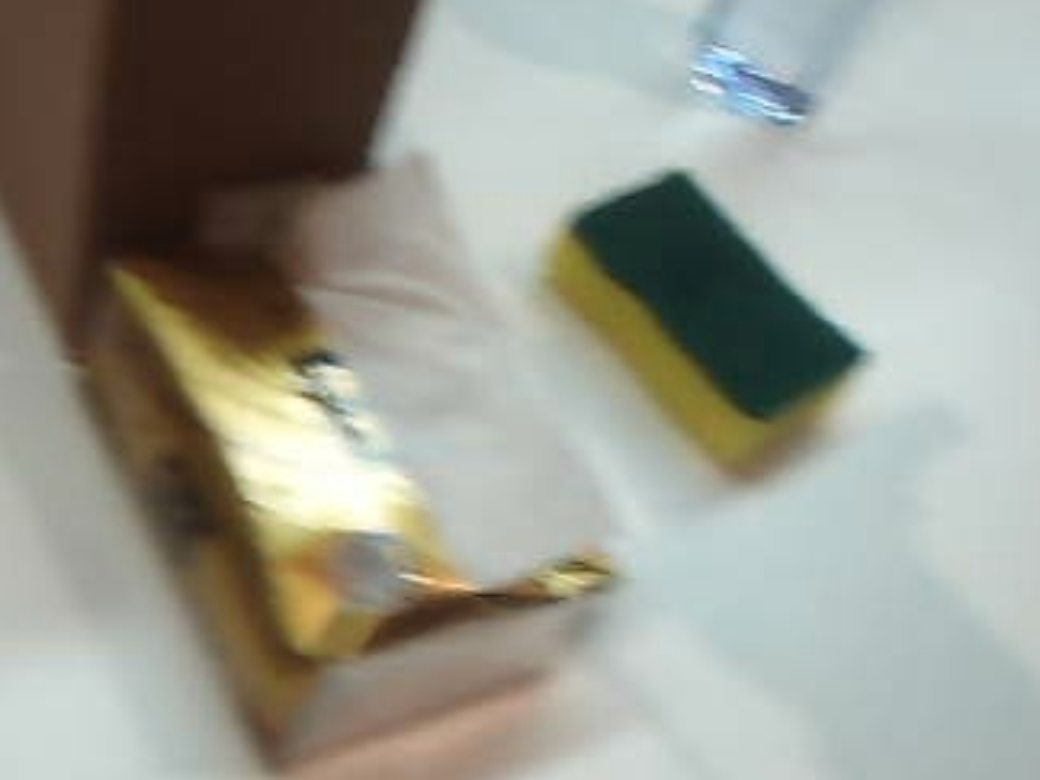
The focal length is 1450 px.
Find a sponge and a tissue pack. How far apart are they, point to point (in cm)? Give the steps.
Sponge: at (656, 271), depth ≈ 51.9 cm
Tissue pack: at (351, 624), depth ≈ 36.0 cm
Offset in the image plane ≈ 15.3 cm
Depth offset = 51.9 − 36.0 = 15.9 cm
Total distance = √(offset in the image plane² + depth offset²) = √(15.3² + 15.9²) = 22.1 cm
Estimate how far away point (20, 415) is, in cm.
43.0
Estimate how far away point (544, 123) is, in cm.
58.9
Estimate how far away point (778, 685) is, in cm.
47.0
